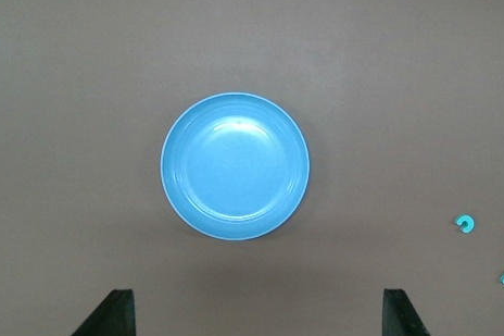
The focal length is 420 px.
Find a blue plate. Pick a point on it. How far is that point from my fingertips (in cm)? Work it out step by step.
Where the fingertips would meet: pixel (260, 297), depth ≈ 16.4 cm
Blue plate: pixel (234, 160), depth ≈ 57.7 cm
Forward = object depth - fingertip depth = 57.7 - 16.4 = 41.3 cm
Right of the fingertips ≈ -6.2 cm
Down from the fingertips ≈ -3.3 cm
Total distance = √(forward² + right² + down²) = √(41.3² + (-6.2)² + (-3.3)²) = 41.9 cm
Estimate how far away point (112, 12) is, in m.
0.572
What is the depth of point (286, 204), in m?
0.574
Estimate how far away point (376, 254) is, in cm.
59.5
